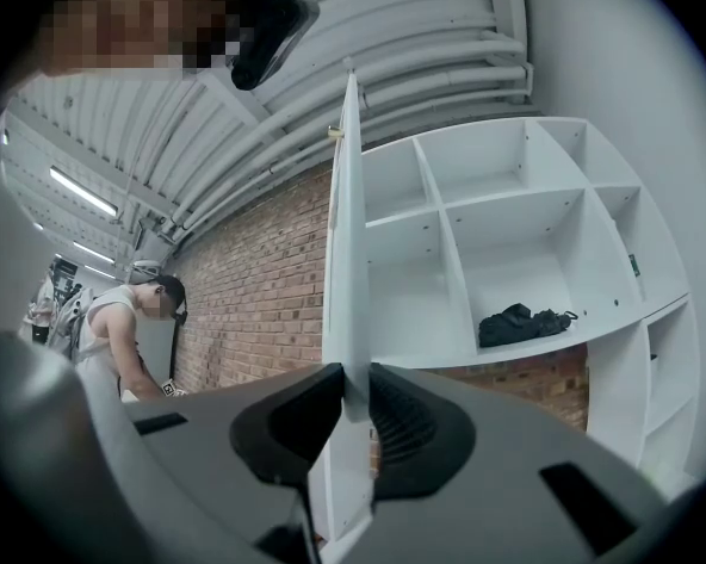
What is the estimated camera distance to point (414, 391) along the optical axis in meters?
0.072

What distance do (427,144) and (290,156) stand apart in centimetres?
107.0

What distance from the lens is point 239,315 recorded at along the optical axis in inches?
40.64

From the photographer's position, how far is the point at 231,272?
1224 millimetres

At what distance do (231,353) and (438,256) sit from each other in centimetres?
123.2

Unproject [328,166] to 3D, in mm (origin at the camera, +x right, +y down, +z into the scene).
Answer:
(-177, -828, 1152)

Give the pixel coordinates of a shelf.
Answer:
(446, 359)

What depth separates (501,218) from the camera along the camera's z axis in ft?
1.211

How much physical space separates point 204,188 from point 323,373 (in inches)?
77.89

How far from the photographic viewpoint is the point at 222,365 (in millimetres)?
981

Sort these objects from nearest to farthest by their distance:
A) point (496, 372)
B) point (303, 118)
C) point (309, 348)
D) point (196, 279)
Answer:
point (496, 372) → point (309, 348) → point (303, 118) → point (196, 279)

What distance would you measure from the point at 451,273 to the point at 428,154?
450mm

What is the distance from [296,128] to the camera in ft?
3.971

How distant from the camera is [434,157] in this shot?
525 mm

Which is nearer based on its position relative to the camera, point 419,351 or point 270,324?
point 419,351

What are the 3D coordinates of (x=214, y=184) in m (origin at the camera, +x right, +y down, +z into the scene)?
(-1.571, -1.095, 1.588)

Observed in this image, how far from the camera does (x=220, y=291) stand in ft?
4.030

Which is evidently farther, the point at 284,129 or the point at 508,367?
the point at 284,129
